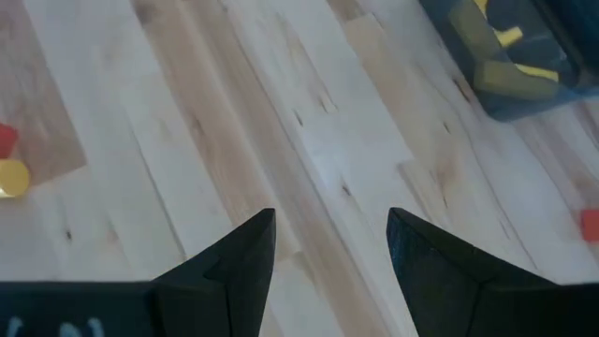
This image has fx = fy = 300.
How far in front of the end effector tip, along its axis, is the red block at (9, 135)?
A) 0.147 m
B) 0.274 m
A)
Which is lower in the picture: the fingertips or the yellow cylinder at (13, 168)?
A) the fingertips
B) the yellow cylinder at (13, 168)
A)
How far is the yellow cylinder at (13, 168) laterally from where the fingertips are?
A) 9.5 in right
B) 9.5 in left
B)
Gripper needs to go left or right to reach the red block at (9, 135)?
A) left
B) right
A)
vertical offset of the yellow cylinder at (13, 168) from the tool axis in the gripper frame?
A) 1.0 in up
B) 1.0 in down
B)
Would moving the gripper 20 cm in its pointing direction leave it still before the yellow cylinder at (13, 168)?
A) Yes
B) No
B)
